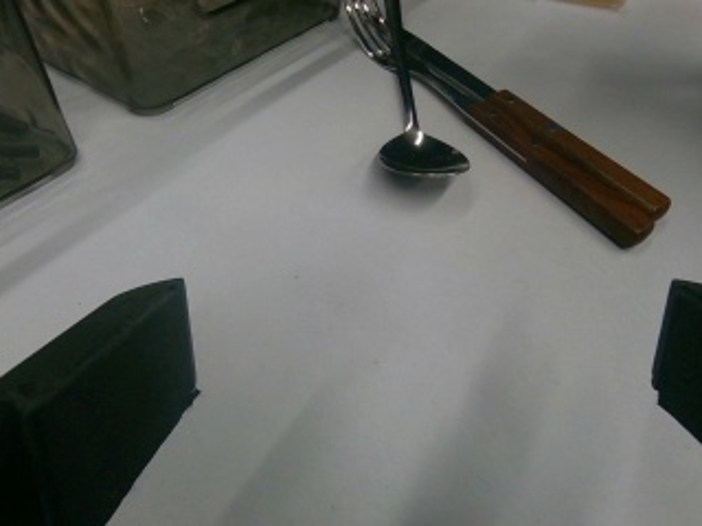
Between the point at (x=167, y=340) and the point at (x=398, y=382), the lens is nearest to the point at (x=167, y=340).
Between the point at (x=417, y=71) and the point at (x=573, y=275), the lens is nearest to the point at (x=573, y=275).
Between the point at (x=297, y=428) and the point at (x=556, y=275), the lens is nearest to the point at (x=297, y=428).
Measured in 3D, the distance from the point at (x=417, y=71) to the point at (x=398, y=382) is 17.5 cm.
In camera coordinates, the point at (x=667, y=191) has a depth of 20.6 cm.
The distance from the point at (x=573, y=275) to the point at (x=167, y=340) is 14.4 cm.
